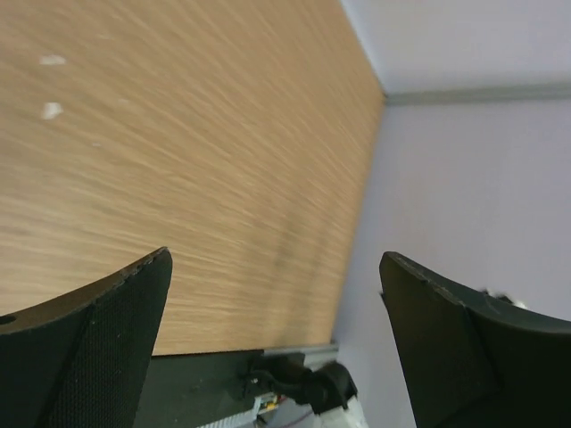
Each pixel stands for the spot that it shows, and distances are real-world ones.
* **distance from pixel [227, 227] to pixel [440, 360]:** 436 mm
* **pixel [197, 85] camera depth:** 437 mm
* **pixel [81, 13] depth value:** 316 mm
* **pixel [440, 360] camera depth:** 97 mm
